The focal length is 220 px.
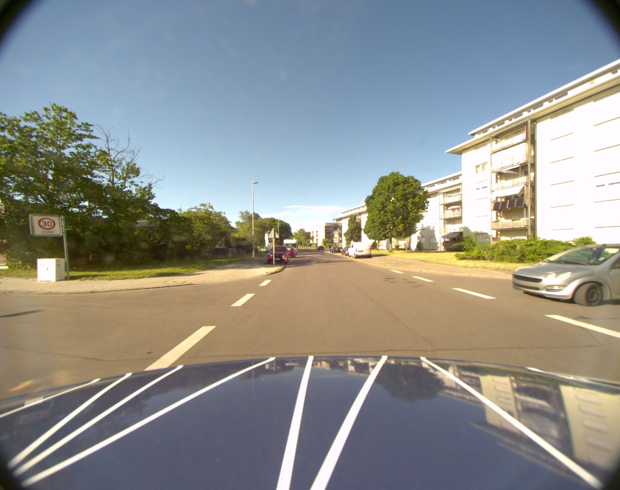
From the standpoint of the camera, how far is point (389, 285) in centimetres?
811

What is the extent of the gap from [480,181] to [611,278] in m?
37.8

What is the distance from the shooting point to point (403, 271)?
11868 millimetres

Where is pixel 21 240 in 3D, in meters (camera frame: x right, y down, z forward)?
(-19.20, -0.46, 14.42)

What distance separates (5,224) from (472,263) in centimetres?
2595

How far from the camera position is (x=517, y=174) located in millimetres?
30426

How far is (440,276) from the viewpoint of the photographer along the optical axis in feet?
33.5

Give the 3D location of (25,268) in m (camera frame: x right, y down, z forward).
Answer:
(-18.12, 1.31, 13.79)

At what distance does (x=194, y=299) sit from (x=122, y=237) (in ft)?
46.2

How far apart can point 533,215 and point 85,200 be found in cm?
4567

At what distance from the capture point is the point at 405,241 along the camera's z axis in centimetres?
5050

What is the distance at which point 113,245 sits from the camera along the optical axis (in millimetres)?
16676

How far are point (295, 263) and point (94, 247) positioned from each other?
14659 mm

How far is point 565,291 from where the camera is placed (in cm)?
513

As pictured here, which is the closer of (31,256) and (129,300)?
(129,300)

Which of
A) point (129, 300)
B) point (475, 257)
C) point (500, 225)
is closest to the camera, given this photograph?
point (129, 300)

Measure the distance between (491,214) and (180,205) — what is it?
55.2m

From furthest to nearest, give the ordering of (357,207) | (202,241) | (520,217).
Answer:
(357,207) > (520,217) > (202,241)

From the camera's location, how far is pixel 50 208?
41.5 feet

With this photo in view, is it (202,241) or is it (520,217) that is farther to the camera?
(520,217)

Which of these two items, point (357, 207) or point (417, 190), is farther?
point (357, 207)

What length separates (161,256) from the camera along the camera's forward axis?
19.8 meters

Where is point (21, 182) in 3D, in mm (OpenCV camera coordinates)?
(-18098, -4022, 13601)
